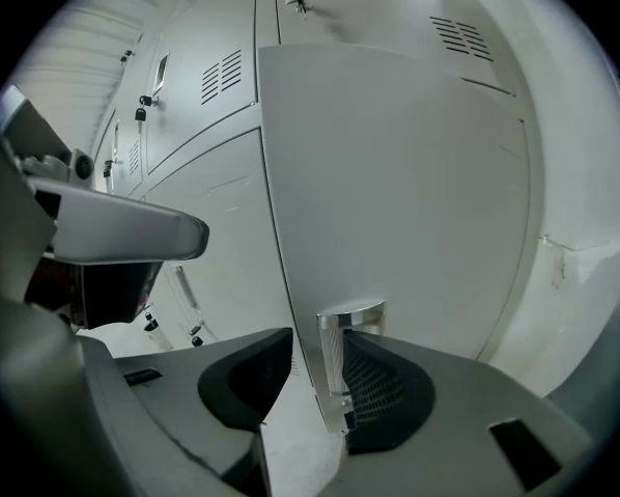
sensor-to-ajar door seen at (x=420, y=194) distance: 0.12 metres
estimated depth of the spot at pixel (x=254, y=266): 0.18 metres
Euclidean the ajar door seen at (x=420, y=194)–the spot at pixel (x=348, y=125): 0.09 metres
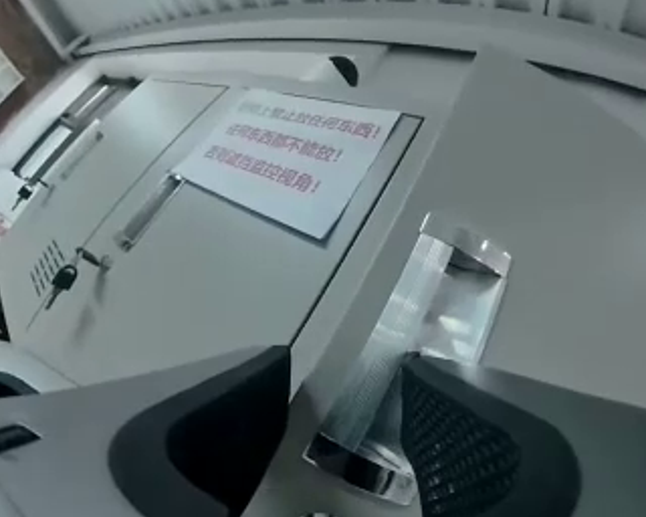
sensor-to-spot at pixel (x=311, y=273) distance: 0.22 metres
estimated depth of the spot at pixel (x=257, y=168): 0.28 metres
Euclidean the spot at pixel (x=509, y=390)–the spot at pixel (x=251, y=221): 0.23 metres
